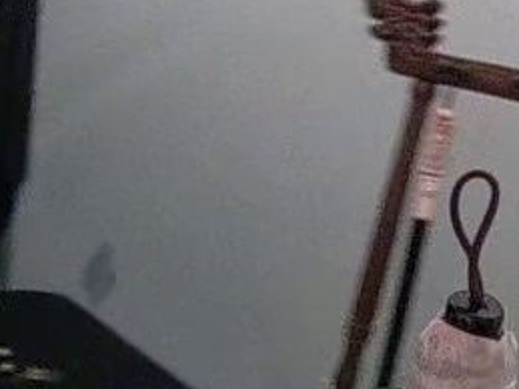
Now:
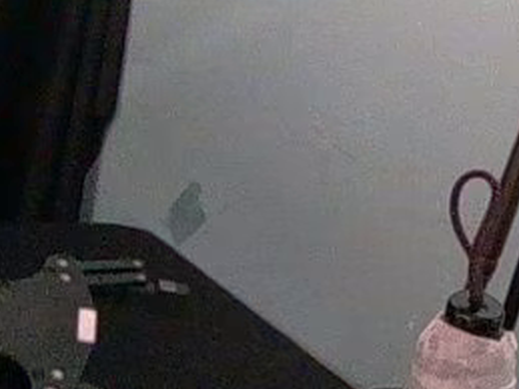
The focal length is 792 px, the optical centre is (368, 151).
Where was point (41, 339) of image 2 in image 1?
out of view
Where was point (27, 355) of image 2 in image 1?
out of view
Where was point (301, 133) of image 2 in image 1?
[206, 188]
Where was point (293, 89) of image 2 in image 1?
[197, 144]
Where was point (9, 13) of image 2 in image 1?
out of view
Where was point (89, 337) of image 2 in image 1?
out of view
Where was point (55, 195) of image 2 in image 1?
out of view
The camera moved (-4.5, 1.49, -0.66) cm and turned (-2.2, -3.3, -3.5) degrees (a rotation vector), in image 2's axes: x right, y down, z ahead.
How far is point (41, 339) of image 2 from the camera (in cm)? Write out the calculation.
Match in image 1: out of view, so can't triangulate
Estimated depth ≈ 35.8 cm
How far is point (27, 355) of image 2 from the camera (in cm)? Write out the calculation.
Match in image 1: out of view, so can't triangulate
Estimated depth ≈ 34.8 cm
